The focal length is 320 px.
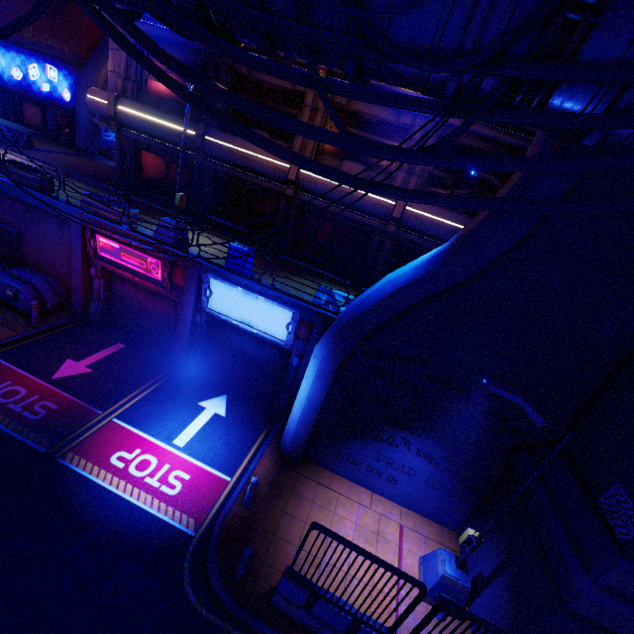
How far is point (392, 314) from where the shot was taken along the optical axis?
26.6 feet

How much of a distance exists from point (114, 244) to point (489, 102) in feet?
41.3

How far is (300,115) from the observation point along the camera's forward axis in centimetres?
1476

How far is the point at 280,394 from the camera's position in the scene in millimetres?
12898

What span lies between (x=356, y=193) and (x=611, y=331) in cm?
1028

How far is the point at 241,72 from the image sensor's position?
48.5ft

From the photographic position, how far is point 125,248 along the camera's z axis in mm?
11844

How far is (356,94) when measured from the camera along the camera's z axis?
451cm

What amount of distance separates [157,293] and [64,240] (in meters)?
4.30

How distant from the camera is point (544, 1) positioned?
145 inches

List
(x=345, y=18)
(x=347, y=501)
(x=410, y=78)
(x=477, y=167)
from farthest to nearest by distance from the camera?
(x=347, y=501) > (x=410, y=78) > (x=345, y=18) > (x=477, y=167)

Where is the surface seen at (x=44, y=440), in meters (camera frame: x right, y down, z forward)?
(-7.76, 3.51, 9.02)

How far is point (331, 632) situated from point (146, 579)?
166 inches

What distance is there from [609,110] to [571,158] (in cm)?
92

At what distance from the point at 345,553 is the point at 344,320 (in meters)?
6.33

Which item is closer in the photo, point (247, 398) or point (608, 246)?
point (608, 246)

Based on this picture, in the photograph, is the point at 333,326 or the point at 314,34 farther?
the point at 333,326

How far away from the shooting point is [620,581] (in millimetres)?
5539

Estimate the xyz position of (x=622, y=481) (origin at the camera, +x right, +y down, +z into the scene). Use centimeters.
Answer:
(600, 324, 622)

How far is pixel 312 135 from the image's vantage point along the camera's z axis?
4.43 m

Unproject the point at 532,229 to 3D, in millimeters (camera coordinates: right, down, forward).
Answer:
(4731, -1925, 6961)

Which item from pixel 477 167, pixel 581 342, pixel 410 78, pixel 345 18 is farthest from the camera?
pixel 581 342
